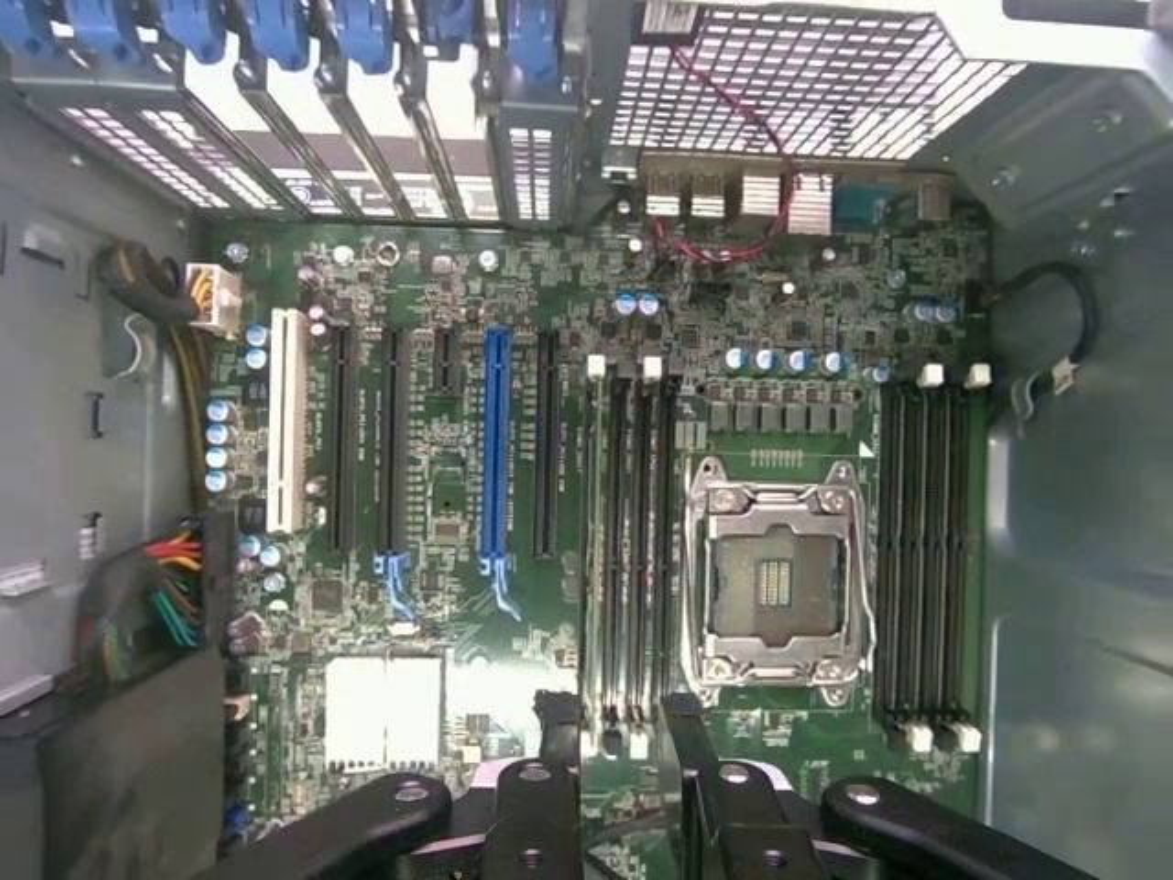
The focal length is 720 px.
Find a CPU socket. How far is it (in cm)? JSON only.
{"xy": [776, 604], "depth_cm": 29.9}
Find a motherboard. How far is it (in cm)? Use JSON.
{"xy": [526, 462], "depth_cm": 29.5}
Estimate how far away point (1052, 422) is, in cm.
27.2
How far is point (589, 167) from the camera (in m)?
0.275
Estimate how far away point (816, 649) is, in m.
0.297
